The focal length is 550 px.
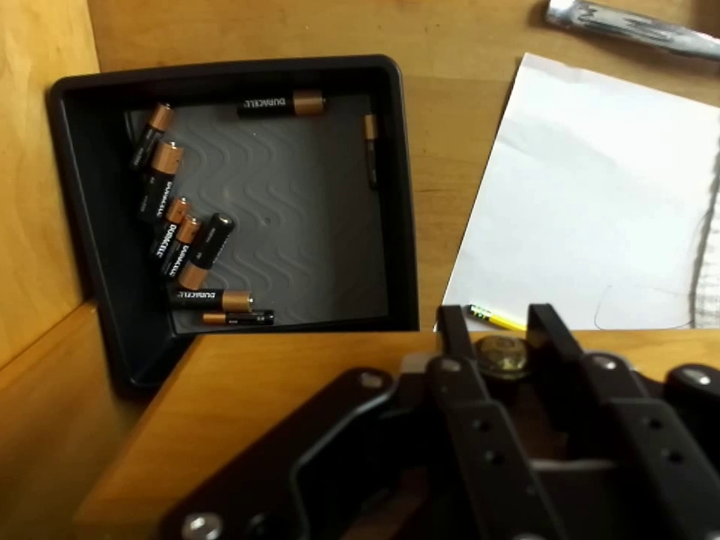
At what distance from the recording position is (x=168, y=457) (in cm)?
14.1

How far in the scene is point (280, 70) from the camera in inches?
10.67

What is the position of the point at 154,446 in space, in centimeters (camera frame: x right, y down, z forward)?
(-5.2, 4.5, 14.4)

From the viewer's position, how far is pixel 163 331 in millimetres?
346

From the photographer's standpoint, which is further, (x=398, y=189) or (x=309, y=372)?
(x=398, y=189)

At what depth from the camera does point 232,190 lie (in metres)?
0.33

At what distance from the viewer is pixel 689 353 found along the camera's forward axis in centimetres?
16.9

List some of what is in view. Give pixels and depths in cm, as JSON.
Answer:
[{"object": "drawer knob", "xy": [504, 358], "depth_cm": 15.2}, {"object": "black tray", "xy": [291, 218], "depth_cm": 33.1}]

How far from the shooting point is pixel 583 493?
87 mm

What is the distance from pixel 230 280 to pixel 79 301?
3.16 inches

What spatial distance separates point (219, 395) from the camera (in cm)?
16.2

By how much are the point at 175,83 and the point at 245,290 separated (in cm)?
12.4

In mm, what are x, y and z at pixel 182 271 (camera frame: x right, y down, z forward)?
(-104, 1, 334)

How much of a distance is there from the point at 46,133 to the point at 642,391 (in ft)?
0.92

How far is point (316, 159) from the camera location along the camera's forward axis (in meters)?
0.32

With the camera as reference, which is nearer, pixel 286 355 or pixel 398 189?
pixel 286 355

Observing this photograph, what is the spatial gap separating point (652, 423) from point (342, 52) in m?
0.27

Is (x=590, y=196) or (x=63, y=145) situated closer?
(x=63, y=145)
